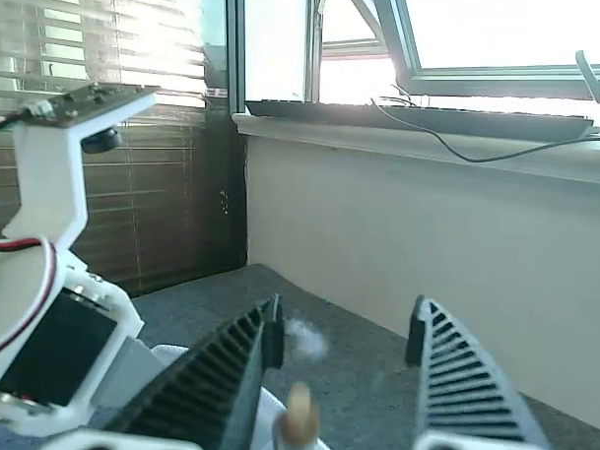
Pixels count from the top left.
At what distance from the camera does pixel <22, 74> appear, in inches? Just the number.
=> 23.2
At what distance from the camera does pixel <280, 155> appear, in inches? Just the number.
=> 27.9
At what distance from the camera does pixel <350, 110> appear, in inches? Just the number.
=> 20.6
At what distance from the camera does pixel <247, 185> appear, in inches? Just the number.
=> 31.4
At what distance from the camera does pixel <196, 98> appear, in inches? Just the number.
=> 29.3
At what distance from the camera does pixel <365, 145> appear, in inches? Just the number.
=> 20.7
